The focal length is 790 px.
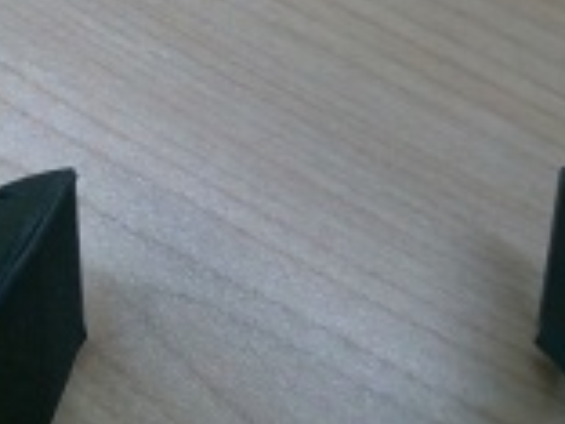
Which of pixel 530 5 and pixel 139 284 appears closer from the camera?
pixel 139 284

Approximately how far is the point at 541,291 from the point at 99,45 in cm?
7.7

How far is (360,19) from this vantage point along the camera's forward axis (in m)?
0.130

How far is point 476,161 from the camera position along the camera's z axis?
0.121 m

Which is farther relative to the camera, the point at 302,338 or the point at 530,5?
the point at 530,5

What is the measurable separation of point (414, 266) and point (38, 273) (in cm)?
5.7

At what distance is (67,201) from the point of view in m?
0.088

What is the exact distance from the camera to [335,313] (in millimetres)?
112

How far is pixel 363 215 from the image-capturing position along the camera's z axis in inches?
4.62

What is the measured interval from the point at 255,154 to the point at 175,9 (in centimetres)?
3.0

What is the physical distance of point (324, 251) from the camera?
0.115 meters

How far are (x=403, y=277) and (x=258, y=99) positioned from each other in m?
0.036

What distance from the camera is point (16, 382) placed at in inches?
2.86

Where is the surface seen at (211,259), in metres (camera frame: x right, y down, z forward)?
(-0.010, 0.007, 0.114)

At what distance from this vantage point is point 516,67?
0.420 feet

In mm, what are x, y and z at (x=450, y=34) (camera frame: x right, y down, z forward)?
(28, -29, 130)

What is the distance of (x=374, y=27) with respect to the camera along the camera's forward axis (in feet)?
0.425

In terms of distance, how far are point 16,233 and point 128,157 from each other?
44mm

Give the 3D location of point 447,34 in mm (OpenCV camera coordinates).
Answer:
(27, -29, 130)

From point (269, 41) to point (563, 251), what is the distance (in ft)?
0.196
